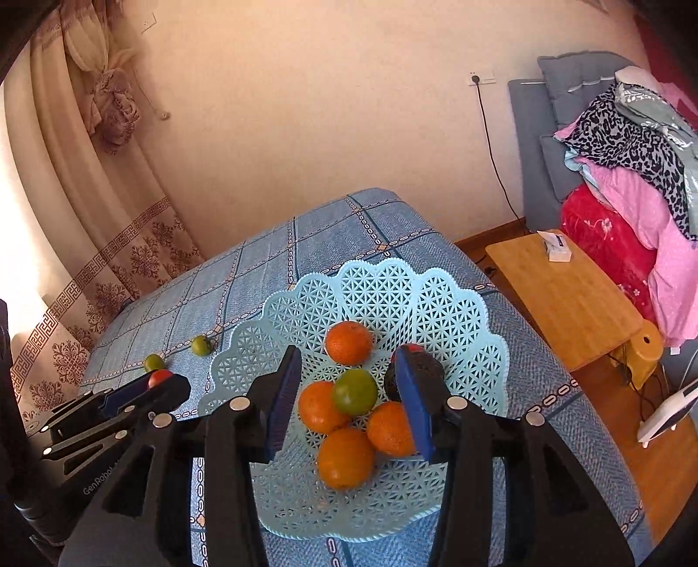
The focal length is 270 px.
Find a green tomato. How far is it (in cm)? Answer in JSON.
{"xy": [354, 391], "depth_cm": 15.4}
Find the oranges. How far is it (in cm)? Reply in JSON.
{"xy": [347, 458], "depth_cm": 13.3}
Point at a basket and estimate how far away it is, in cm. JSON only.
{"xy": [458, 305], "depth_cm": 18.1}
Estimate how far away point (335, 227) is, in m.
0.429
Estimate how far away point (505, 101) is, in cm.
92.3
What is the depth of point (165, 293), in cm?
54.1
